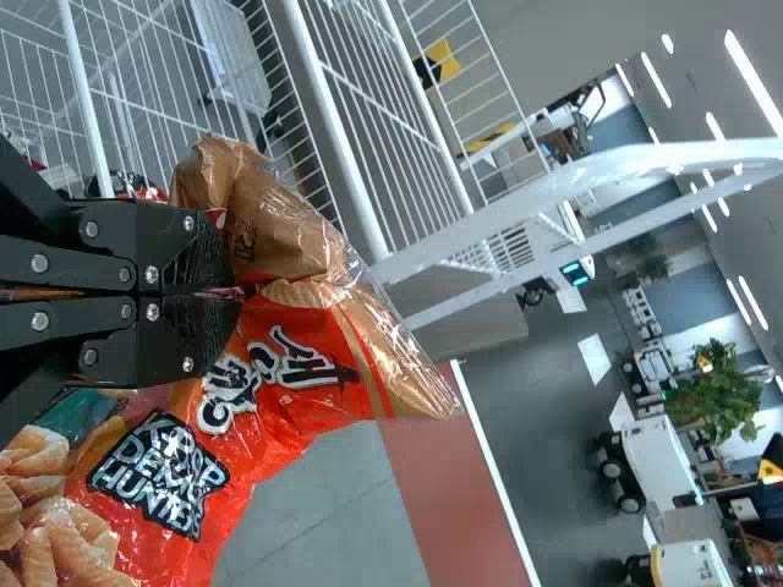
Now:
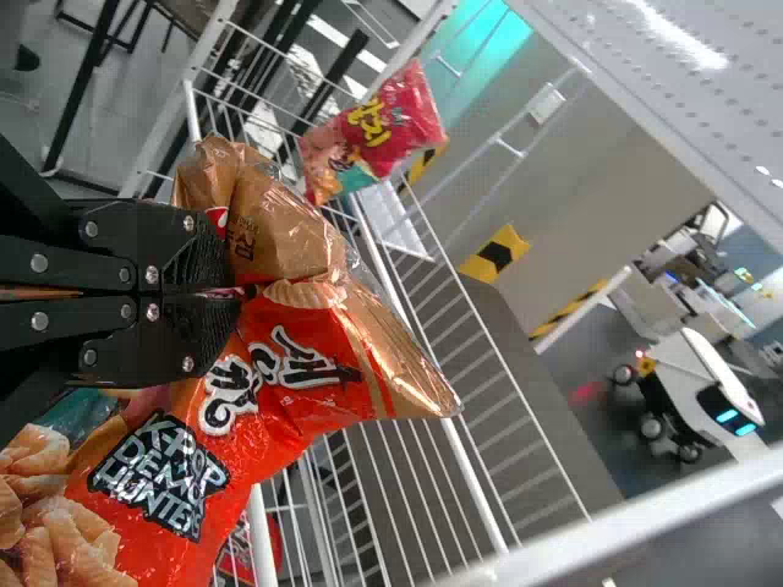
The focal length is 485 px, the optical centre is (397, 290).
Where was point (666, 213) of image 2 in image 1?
[535, 92]
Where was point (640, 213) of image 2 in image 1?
[513, 88]
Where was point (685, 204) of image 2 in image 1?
[553, 87]
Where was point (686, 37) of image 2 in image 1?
out of view
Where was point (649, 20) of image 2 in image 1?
out of view
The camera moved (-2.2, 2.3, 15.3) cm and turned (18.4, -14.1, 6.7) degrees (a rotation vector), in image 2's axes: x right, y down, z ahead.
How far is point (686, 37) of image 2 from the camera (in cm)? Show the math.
Match in image 1: out of view, so can't triangulate
Estimated depth ≈ 44.0 cm
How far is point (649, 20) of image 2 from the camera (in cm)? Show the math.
Match in image 1: out of view, so can't triangulate
Estimated depth ≈ 46.8 cm
